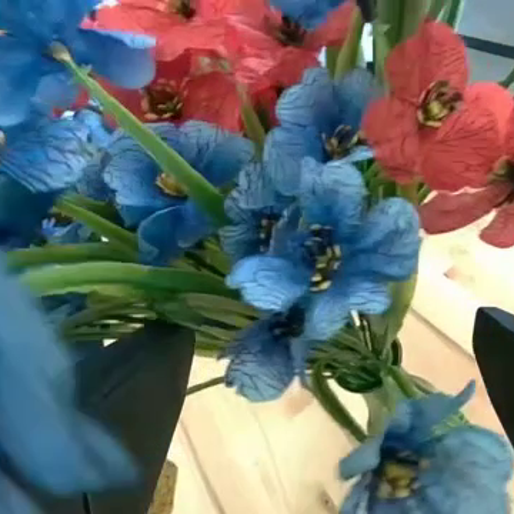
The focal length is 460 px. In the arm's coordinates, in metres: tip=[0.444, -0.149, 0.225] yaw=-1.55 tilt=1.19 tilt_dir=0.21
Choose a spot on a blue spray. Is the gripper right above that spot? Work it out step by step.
Blue spray: pixel (304, 250)
Spot straight below the gripper: (345, 330)
Gap right in the picture ≈ 0.005 m (as if seen from straight overhead; perspective puts the point's pixel left of the landing spot)
Gap up in the picture ≈ -0.004 m
Picture right, in the arm's axes = (cos(yaw), sin(yaw)) = (cos(-1.55), sin(-1.55)) = (0.021, -1.000)
Picture up, in the arm's axes = (-sin(yaw), cos(yaw)) = (1.000, 0.021)
Move = gap right × picture right + gap up × picture up = 0.005 × (0.021, -1.000) + (-0.004) × (1.000, 0.021) = (-0.004, -0.005) m
Goal = tip + move = (0.444, -0.149) + (-0.004, -0.005) = (0.440, -0.154) m
Length of the move = √((-0.004)² + (-0.005)²) = 0.006 m
Lined up (within 0.02 m)? 0.006 < 0.02, so yes
